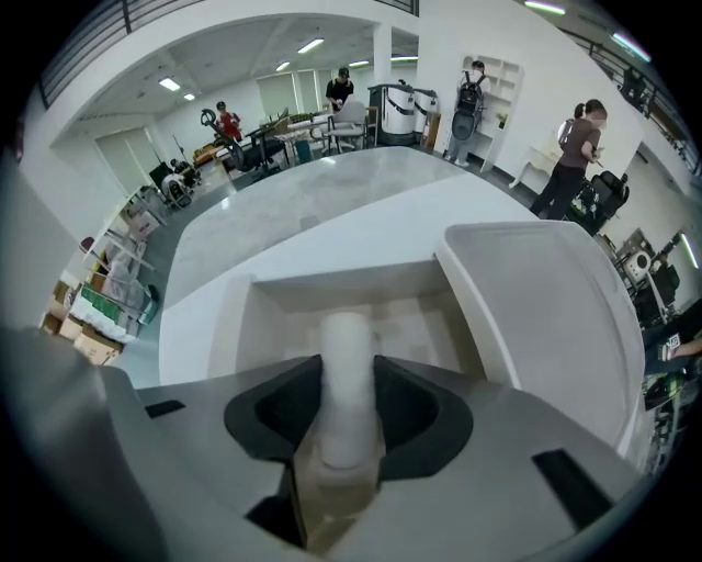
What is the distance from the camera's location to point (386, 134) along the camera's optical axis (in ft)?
6.908

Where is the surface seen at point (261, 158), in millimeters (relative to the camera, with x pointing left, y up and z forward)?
(932, 1248, 1364)

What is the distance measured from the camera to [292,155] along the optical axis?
2171mm

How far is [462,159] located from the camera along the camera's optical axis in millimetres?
1867

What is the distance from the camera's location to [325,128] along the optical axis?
5.558ft

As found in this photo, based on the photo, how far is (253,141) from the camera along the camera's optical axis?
1.434 meters

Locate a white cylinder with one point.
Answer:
[349, 361]

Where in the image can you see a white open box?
[270, 303]

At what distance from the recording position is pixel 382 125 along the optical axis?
2037 mm

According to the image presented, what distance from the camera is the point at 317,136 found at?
232.9 cm

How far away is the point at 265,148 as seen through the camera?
126.8 cm
